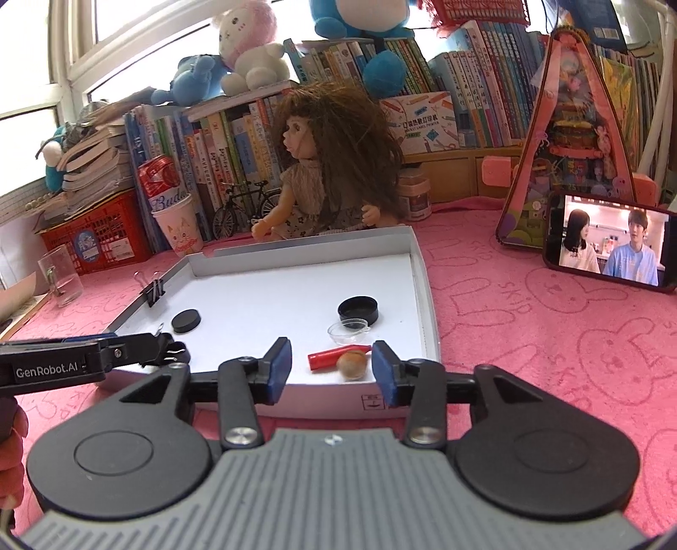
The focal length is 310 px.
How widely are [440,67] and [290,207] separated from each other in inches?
13.61

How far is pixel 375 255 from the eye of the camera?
1.185 ft

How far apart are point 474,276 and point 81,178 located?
0.723 meters

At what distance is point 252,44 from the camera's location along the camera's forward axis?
48.0cm

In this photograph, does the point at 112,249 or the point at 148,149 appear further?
the point at 112,249

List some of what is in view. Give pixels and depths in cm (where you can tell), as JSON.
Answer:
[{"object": "doll", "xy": [326, 170], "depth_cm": 39.0}, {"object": "phone", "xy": [609, 241]}, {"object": "nut", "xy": [352, 365], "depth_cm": 19.8}, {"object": "white shallow box", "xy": [425, 291]}, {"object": "glass", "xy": [61, 275]}, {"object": "clear lid", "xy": [348, 331]}]

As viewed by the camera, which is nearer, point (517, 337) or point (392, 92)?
point (517, 337)

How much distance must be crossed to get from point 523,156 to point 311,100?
25.5cm

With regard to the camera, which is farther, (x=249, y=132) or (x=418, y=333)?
(x=249, y=132)

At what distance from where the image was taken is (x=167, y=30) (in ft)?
1.759

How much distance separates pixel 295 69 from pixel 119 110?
1.201ft

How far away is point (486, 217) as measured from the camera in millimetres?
418

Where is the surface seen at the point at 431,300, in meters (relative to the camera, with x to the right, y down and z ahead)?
(0.067, 0.022, 0.211)

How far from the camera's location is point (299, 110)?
36.0cm

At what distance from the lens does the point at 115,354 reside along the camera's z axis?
155mm

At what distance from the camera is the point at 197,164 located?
529mm

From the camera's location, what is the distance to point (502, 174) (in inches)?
12.87

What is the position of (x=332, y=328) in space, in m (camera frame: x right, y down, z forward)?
(-0.001, 0.050, 0.260)
